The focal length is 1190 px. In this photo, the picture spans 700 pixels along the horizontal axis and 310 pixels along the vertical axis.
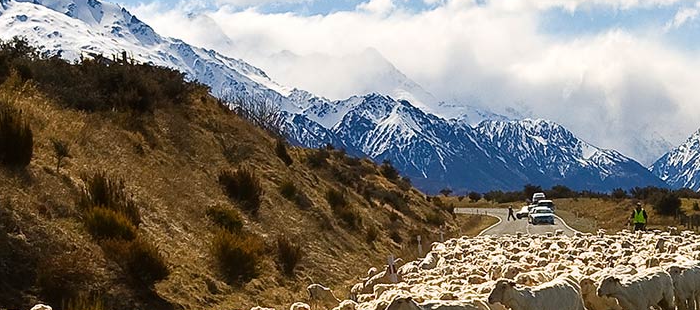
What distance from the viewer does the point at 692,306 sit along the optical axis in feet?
58.8

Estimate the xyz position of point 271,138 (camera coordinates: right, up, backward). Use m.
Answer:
(-2.91, 0.63, -45.22)

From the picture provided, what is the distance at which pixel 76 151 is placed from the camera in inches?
1147

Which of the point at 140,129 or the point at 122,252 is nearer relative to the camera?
the point at 122,252

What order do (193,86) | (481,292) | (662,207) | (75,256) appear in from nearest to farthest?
(481,292), (75,256), (193,86), (662,207)

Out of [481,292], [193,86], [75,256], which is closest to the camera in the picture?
[481,292]

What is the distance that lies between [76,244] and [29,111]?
7.71 m

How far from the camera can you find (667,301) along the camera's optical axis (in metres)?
17.4

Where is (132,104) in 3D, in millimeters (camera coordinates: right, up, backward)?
(-6374, 1501, -35864)

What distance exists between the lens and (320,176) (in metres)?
46.1

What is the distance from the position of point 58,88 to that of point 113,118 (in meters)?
2.13

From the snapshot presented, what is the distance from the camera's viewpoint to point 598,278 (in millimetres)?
17106

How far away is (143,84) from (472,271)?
1948cm

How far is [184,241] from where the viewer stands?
27.1 meters

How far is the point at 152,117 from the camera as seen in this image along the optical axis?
3566 cm

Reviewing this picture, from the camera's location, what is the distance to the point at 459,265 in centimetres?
2326

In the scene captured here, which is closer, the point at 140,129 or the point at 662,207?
the point at 140,129

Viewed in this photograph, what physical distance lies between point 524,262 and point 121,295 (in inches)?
288

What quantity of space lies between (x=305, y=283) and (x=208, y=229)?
2.66 metres

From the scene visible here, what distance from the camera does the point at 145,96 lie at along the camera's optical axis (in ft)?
121

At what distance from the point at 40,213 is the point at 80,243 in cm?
116

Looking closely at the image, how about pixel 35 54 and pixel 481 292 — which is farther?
pixel 35 54

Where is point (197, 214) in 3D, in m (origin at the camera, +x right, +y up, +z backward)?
(-3.71, -1.46, -29.75)
